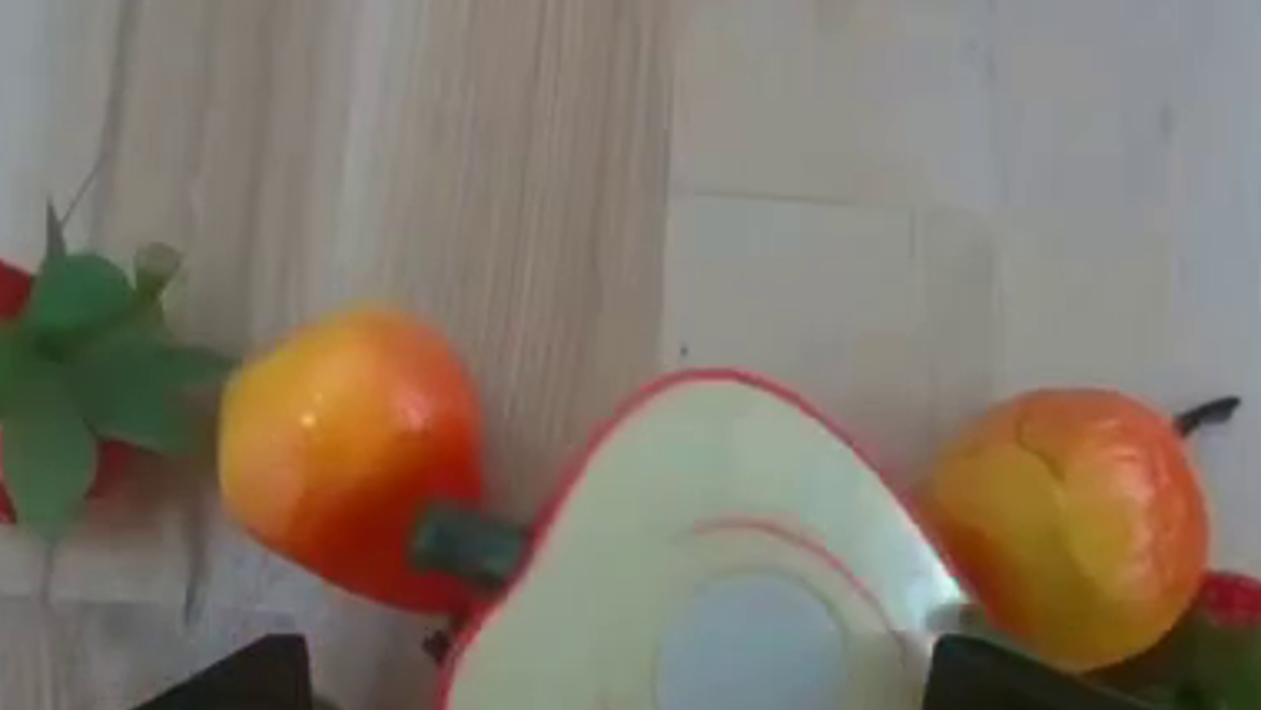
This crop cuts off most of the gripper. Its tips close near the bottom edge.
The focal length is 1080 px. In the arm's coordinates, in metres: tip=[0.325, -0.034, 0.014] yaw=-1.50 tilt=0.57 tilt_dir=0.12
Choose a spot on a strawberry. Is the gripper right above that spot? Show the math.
Strawberry: at (1239, 598)
Spot straight below the gripper: (640, 682)
Offset right in the image ≈ 0.069 m
Offset up in the image ≈ 0.009 m
Image right, in the arm's axes = (cos(yaw), sin(yaw)) = (cos(-1.50), sin(-1.50)) = (0.071, -0.997)
Image up, in the arm's axes = (-sin(yaw), cos(yaw)) = (0.997, 0.071)
Move = offset right × image right + offset up × image up = 0.069 × (0.071, -0.997) + 0.009 × (0.997, 0.071) = (0.014, -0.068) m
Target = tip + move = (0.325, -0.034) + (0.014, -0.068) = (0.339, -0.102) m
Distance to move = √(0.014² + (-0.068)²) = 0.069 m
Lined up (within 0.02 m)? 0.069 ≥ 0.02, so no
